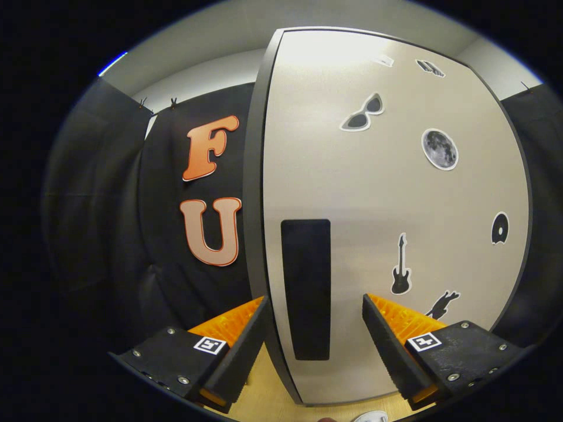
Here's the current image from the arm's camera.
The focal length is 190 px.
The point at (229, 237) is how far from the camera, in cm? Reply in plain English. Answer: In this image, the depth of the point at (229, 237) is roughly 70.9 cm.
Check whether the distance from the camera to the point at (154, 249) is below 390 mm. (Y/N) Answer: N
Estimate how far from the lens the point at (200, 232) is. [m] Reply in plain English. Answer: From where the picture was taken, the point at (200, 232) is about 0.747 m away.
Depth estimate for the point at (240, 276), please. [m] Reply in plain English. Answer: Relative to the camera, the point at (240, 276) sits at a depth of 0.706 m.
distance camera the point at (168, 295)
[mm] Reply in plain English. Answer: The point at (168, 295) is at a depth of 740 mm.
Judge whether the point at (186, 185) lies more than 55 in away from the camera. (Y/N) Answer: N
